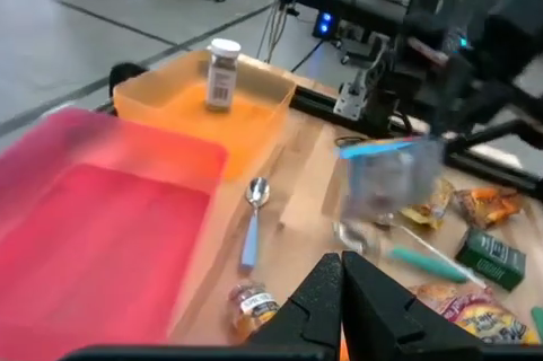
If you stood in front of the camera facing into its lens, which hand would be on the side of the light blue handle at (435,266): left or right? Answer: left
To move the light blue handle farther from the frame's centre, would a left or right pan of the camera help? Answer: left
